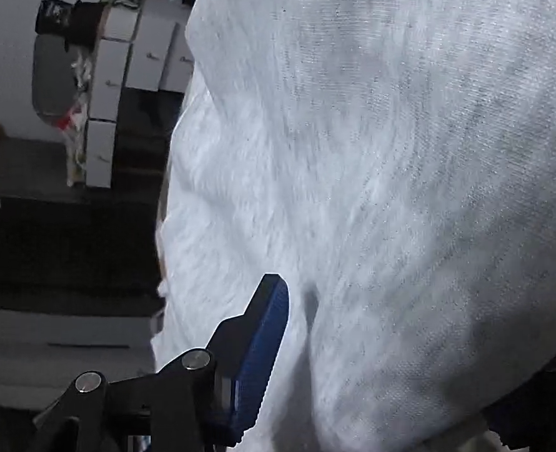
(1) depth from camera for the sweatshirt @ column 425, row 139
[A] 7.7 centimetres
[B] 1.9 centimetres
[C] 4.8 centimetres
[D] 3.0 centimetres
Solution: A
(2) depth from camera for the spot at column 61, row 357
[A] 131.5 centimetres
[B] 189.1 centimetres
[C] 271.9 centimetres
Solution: C
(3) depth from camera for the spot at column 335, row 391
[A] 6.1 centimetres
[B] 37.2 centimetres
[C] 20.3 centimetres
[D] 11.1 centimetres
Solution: D
